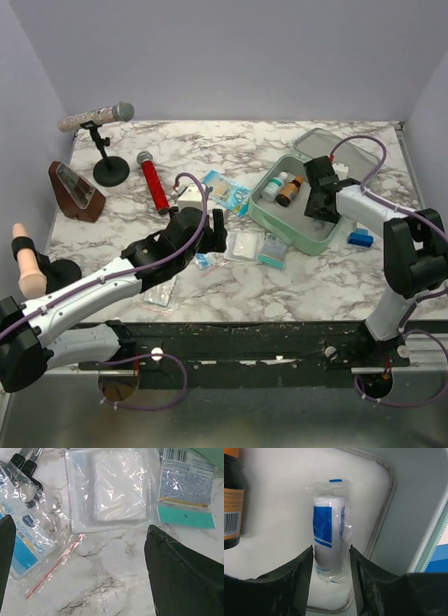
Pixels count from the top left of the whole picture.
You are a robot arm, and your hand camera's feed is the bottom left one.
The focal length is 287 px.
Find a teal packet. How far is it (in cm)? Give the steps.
Pixel: (185, 487)
Opposite edges: (184, 525), (191, 450)
Size in the image = √((191 - 184)² + (525 - 450)²) = 75 px
Physical size ≈ 8.7 cm
Distance = focal length × physical size / size in the image = 287 × 8.7 / 75 = 33.3 cm
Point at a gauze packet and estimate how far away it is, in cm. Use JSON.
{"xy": [111, 485], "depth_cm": 30.1}
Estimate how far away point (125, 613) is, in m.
0.307
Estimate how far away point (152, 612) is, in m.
0.314
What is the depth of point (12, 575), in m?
0.282
